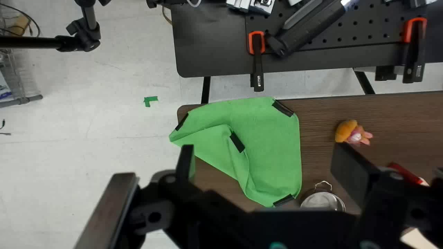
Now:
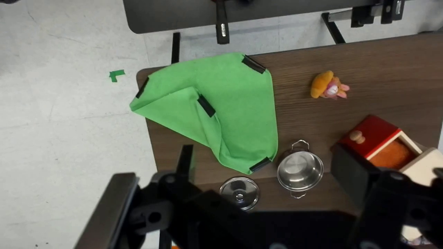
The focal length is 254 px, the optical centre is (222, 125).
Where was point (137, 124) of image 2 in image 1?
[165, 147]
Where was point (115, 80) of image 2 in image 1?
[149, 105]
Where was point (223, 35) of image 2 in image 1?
[259, 85]
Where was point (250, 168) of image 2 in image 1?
[274, 203]
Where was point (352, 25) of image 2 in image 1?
[376, 78]
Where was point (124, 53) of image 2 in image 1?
[159, 81]
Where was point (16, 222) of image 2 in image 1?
[42, 231]
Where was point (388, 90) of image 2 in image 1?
[411, 140]
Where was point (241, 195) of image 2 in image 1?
hidden
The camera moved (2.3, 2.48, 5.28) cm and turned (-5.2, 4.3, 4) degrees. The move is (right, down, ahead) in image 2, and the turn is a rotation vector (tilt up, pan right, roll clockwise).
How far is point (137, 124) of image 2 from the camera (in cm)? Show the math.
Same point in image 1: (165, 147)
Lens distortion: small
With the camera's turn undone = (165, 147) rotated by (5.2, -4.3, -4) degrees = (146, 129)
Parallax in x = 146 − 137 = 9 px, too small to triangulate
Estimated depth ≈ 131.9 cm
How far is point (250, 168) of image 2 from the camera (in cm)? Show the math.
Same point in image 1: (274, 203)
Lens distortion: small
With the camera's turn undone = (274, 203) rotated by (5.2, -4.3, -4) degrees = (258, 175)
Parallax in x = 258 − 250 = 8 px, too small to triangulate
Estimated depth ≈ 54.6 cm
